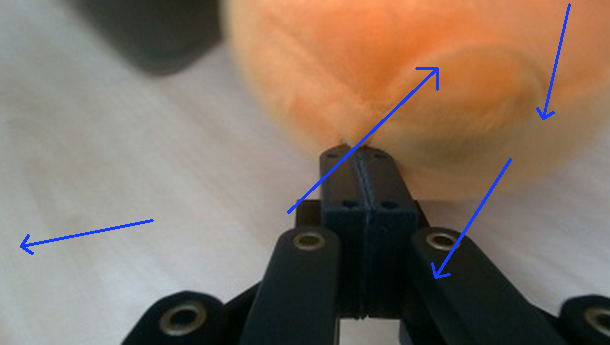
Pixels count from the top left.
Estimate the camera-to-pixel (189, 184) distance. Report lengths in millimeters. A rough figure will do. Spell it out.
one hundred eighty-nine millimetres
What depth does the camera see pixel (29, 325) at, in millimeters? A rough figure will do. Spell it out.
one hundred seventy-two millimetres
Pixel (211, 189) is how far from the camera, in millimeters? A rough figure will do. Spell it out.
one hundred eighty-five millimetres
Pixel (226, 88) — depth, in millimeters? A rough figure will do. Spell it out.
two hundred eleven millimetres
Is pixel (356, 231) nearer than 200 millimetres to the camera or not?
yes
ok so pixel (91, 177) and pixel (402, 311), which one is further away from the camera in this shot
pixel (91, 177)
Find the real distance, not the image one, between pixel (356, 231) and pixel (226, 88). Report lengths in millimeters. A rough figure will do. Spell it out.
one hundred fifty-three millimetres
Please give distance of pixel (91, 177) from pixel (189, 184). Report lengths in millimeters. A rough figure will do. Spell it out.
fifty-five millimetres
